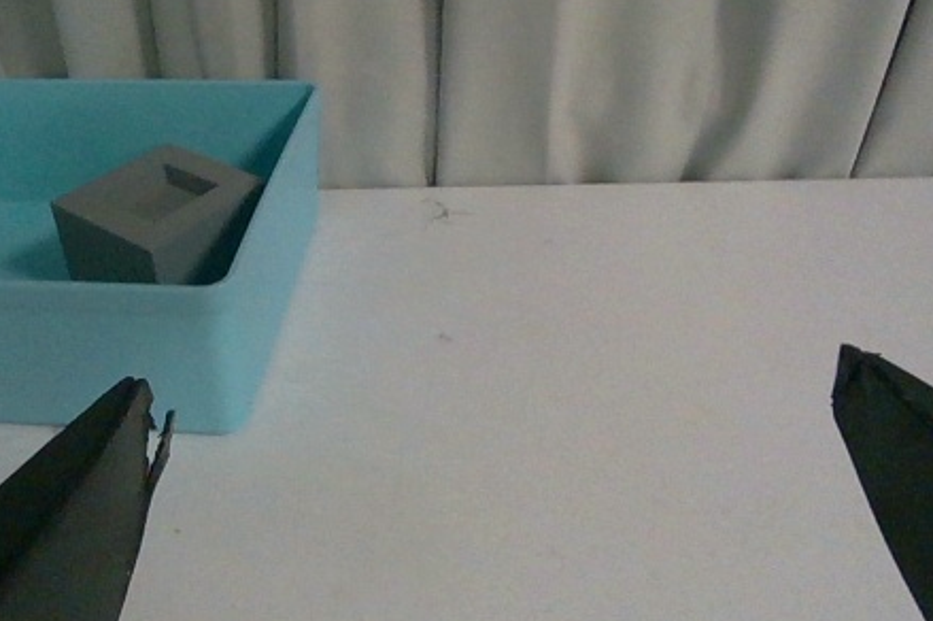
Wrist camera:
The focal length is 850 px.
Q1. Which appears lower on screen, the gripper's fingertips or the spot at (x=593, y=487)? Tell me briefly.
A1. The spot at (x=593, y=487) is lower in the picture.

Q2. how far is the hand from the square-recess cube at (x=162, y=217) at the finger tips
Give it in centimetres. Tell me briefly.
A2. It measures 40.1 cm.

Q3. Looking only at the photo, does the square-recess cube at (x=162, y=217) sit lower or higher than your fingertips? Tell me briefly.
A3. In the photo, the square-recess cube at (x=162, y=217) appears higher than the fingertips.

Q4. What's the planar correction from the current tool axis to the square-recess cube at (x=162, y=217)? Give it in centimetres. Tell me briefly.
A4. Shift 13.9 cm left and 18.0 cm down.

